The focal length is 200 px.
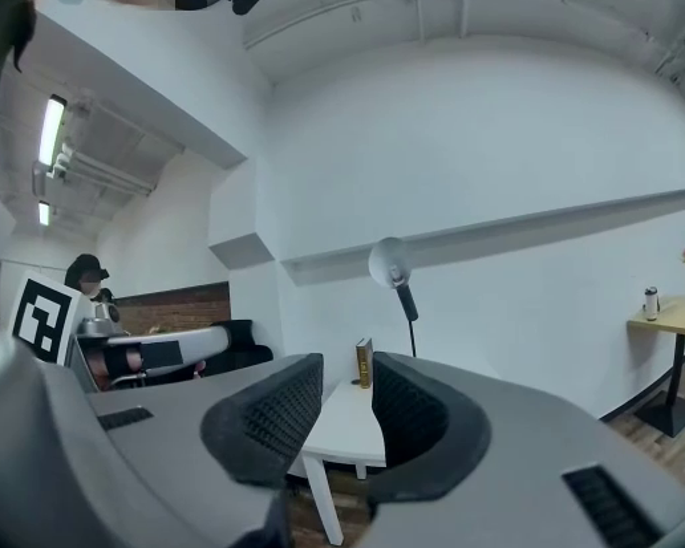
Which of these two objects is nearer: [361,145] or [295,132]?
[361,145]

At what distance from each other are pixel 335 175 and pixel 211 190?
86.2cm

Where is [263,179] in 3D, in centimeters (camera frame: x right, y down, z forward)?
(-47.9, -55.8, 108.7)

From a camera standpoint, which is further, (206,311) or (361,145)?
(206,311)

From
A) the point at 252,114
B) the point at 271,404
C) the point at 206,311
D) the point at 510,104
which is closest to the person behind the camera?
the point at 271,404

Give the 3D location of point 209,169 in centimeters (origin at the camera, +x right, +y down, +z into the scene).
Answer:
(-128.9, -97.5, 157.4)

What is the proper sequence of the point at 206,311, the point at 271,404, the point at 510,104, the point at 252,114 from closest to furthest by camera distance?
the point at 271,404 → the point at 510,104 → the point at 252,114 → the point at 206,311

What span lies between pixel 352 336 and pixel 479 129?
4.552 ft

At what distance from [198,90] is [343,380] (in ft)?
5.995

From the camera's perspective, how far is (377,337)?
3.611 ft

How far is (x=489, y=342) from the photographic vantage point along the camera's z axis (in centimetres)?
90.0

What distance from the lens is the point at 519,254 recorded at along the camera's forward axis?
864 millimetres

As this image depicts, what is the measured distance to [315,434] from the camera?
0.630m

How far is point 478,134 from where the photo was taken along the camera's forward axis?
81.1cm

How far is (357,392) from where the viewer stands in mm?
930

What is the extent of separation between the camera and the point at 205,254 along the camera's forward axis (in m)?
1.461

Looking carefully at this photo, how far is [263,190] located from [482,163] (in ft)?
4.006

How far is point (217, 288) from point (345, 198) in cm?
133.5

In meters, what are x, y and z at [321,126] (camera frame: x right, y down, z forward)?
(-0.142, -0.964, 1.120)

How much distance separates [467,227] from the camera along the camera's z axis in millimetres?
881

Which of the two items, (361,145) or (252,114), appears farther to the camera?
(252,114)

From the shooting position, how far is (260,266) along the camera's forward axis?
116.3 centimetres

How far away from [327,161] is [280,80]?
1.170m
